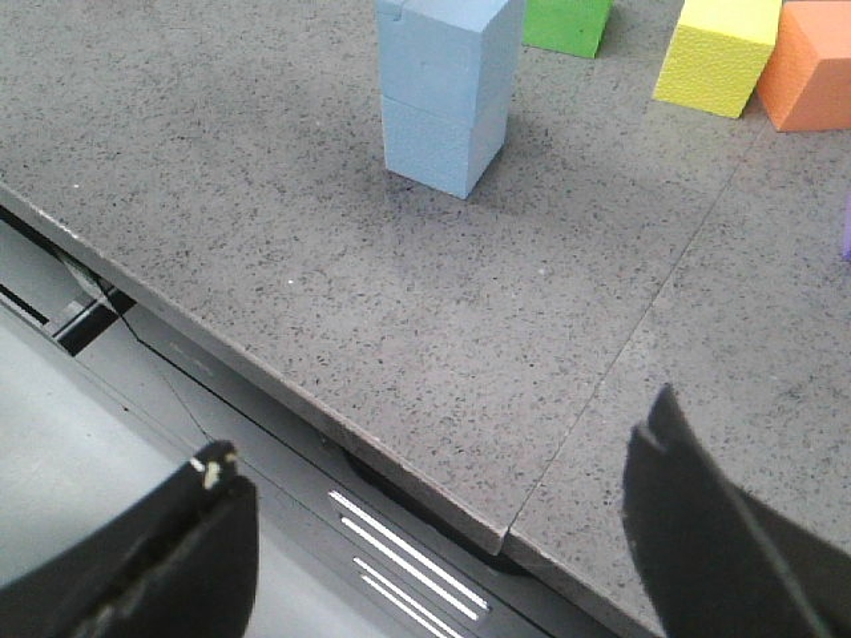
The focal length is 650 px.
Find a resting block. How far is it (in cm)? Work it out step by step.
Position in the image: (722, 43)
Edges: (672, 34), (765, 64)
Span in pixels = √((765 − 672)² + (64 − 34)²) = 98 px
True span ≈ 6.1 cm
Distance = focal length × true span / span in pixels = 650 × 6.1 / 98 = 40.5 cm
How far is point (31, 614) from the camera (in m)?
0.066
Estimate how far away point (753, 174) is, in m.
0.431
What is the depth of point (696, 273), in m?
0.386
